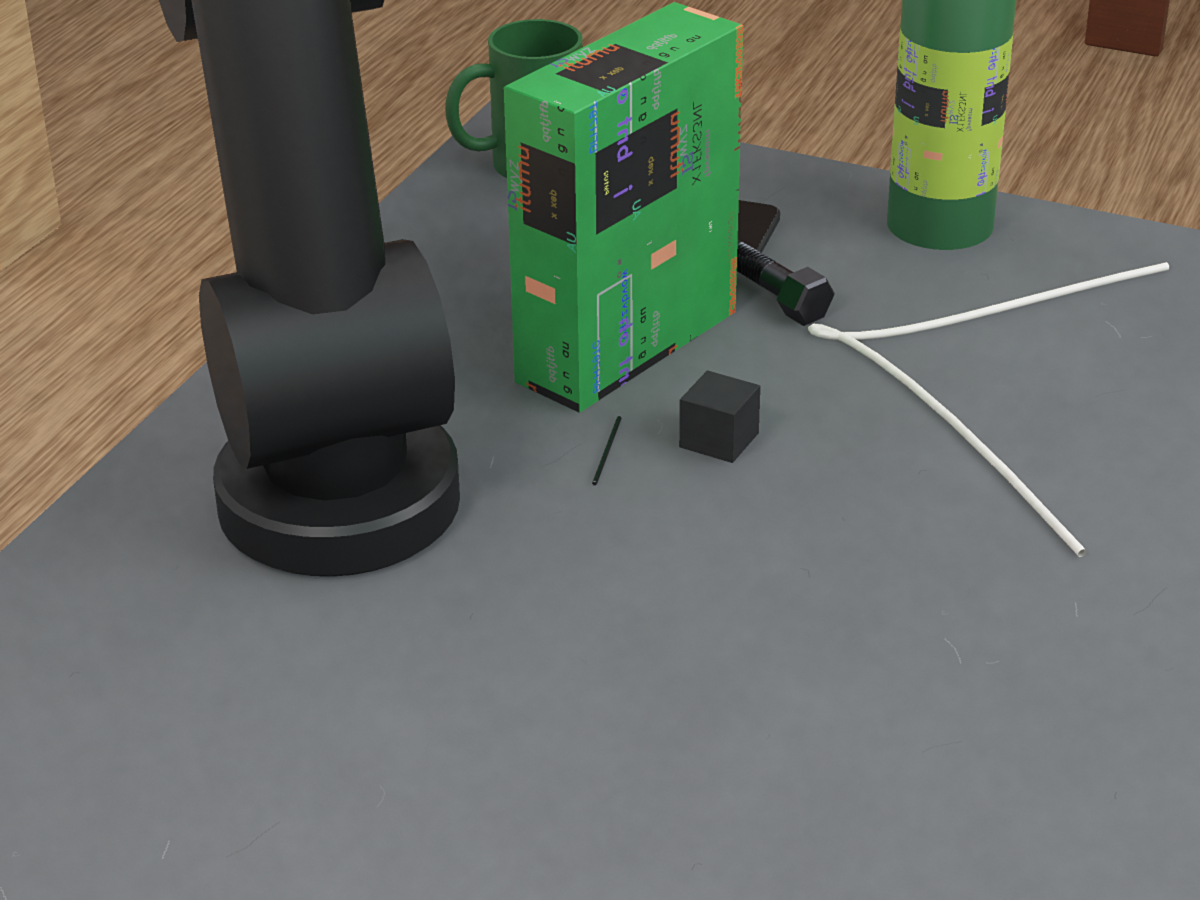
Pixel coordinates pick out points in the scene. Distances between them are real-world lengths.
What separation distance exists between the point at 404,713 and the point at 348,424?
0.554 feet

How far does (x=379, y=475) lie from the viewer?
1.31 meters

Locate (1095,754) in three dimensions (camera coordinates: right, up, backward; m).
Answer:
(0.255, -0.156, -1.180)

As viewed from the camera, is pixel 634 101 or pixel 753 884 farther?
pixel 634 101

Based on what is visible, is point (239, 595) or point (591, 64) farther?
point (591, 64)

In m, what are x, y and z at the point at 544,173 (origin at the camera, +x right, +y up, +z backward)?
(-0.033, 0.164, -1.366)

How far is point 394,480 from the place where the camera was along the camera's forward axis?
1.33 metres

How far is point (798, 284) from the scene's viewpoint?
151.4cm

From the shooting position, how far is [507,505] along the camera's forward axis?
136.4cm

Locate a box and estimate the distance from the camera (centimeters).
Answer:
[623, 202], 139.6 centimeters

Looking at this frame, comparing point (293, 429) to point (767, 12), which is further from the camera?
point (767, 12)

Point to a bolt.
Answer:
(790, 287)

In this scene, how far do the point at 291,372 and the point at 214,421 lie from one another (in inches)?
8.41

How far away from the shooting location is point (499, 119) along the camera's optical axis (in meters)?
1.68

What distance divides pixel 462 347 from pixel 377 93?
7.538ft

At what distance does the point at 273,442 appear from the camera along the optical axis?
1261 millimetres

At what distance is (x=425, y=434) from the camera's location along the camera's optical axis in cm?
136.5

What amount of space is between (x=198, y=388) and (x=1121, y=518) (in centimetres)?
58.3

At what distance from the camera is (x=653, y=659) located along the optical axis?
4.088 ft
